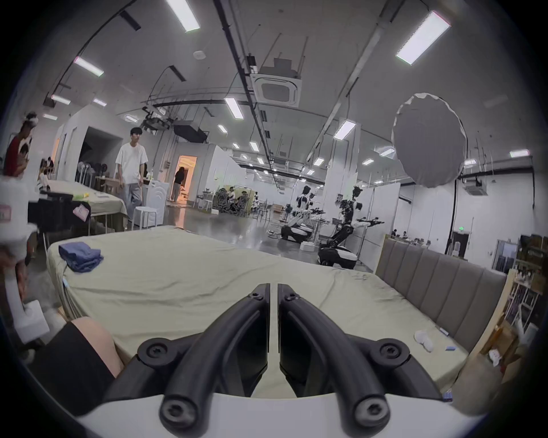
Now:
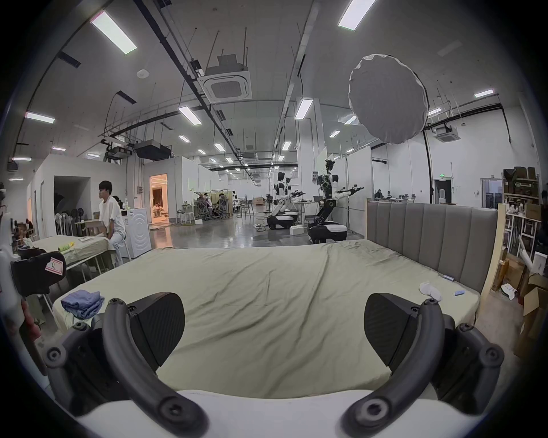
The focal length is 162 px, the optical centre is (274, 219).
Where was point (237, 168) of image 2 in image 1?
[265, 171]
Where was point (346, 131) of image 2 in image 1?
[380, 163]
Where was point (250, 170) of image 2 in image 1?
[277, 176]
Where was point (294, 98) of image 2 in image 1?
[338, 117]
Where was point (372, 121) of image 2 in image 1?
[410, 159]
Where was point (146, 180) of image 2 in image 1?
[176, 157]
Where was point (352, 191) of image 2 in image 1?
[372, 222]
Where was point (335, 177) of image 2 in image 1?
[359, 205]
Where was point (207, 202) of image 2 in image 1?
[229, 195]
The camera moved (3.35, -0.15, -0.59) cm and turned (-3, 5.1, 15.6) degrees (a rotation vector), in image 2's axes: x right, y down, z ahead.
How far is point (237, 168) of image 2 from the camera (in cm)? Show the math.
In image 1: (265, 171)
Lens distortion: small
Without the rotation = (265, 171) rotated by (3, -5.1, -15.6) degrees = (236, 167)
Disparity in x = 236 - 237 = -1 px, too small to triangulate
Estimated depth ~ 797.0 cm
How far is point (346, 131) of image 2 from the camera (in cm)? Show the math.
In image 1: (380, 163)
Lens distortion: too large to triangulate
Estimated depth ~ 815.2 cm
